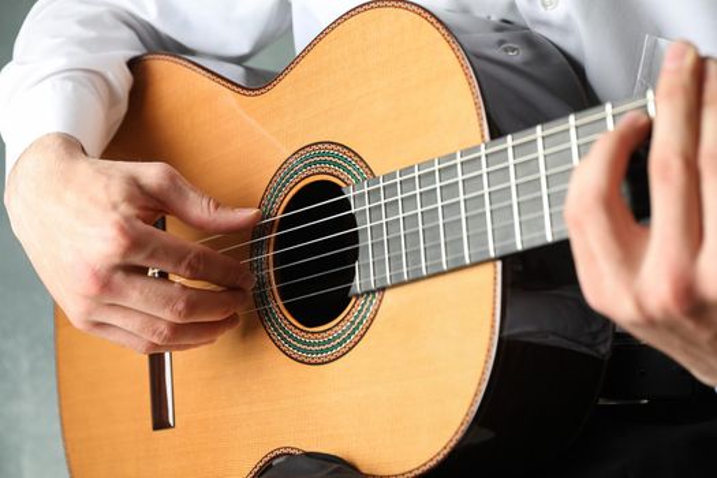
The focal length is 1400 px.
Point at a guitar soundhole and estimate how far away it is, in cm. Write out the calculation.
Location: (316, 254)
Edge pixels: (310, 327), (320, 180)
Apparent span = sqrt((320 - 310)**2 + (327 - 180)**2) = 147 px
Physical span ~ 8.6 cm
Depth = focal length * physical span / apparent span = 1400 * 8.6 / 147 = 81.9 cm
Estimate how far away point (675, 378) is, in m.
0.774
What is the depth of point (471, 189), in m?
0.685
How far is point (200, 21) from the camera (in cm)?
109.8
